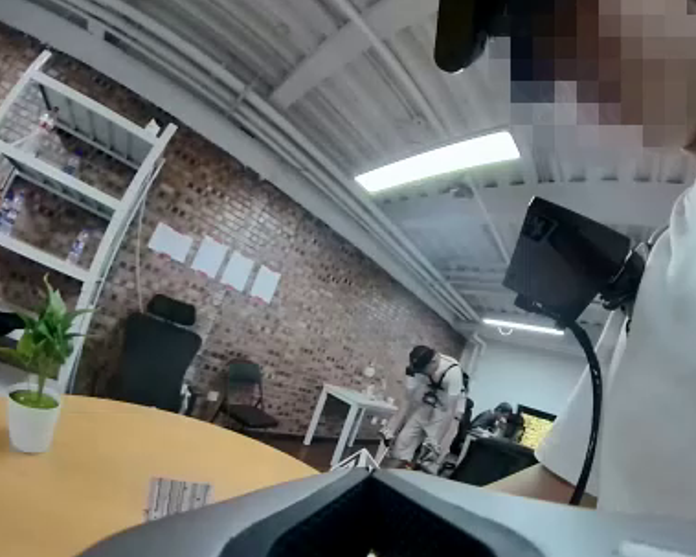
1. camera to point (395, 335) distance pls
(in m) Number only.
3.95
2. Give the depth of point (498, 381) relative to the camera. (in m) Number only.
4.13
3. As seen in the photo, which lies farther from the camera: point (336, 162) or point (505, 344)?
point (505, 344)
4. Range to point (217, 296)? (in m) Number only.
2.35
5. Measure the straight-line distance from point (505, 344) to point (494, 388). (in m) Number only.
0.81
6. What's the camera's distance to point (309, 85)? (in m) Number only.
1.86
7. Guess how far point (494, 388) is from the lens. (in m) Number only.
4.10
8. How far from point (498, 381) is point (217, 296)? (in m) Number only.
4.43
